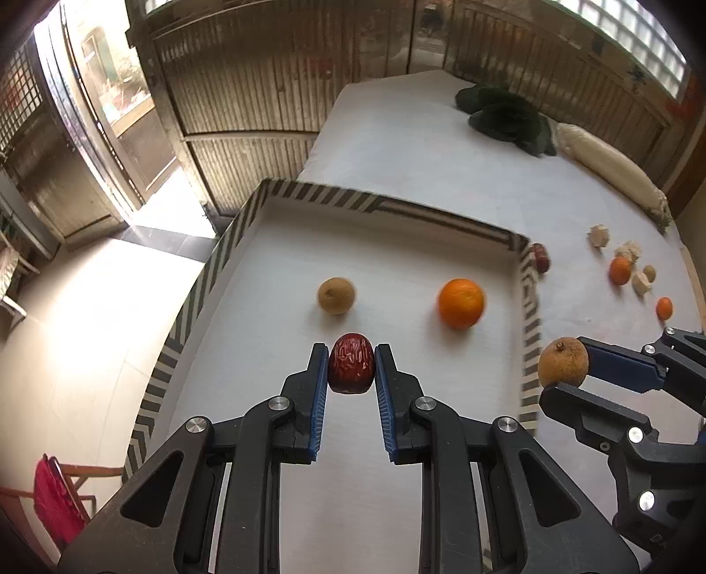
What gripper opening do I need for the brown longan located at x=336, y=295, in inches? roughly 1.0 inches
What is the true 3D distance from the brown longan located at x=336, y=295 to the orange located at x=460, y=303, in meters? About 0.078 meters.
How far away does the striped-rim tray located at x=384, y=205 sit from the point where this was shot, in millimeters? Looks like 200 millimeters.
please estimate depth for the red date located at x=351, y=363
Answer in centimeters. It's 10.9 centimeters away.
